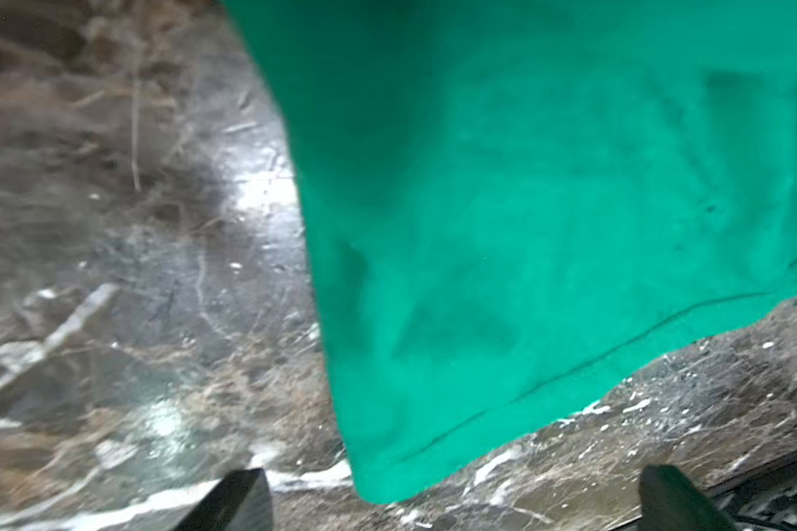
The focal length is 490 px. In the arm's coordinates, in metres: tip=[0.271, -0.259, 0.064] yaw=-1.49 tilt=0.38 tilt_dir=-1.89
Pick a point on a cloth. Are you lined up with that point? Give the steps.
Cloth: at (614, 139)
Going straight down, the gripper lands at: (393, 323)
Gap right in the image: about 0.058 m
Gap up in the image: about 0.039 m
Image right, in the arm's axes = (cos(yaw), sin(yaw)) = (cos(-1.49), sin(-1.49)) = (0.081, -0.997)
Image up, in the arm's axes = (-sin(yaw), cos(yaw)) = (0.997, 0.081)
Move = gap right * image right + gap up * image up = 0.058 * (0.081, -0.997) + 0.039 * (0.997, 0.081) = (0.044, -0.055) m
Goal = tip + move = (0.271, -0.259) + (0.044, -0.055) = (0.315, -0.314) m
Distance to move = sqrt(0.044^2 + (-0.055)^2) = 0.070 m
Lined up (within 0.02 m)? 0.070 >= 0.02, so no
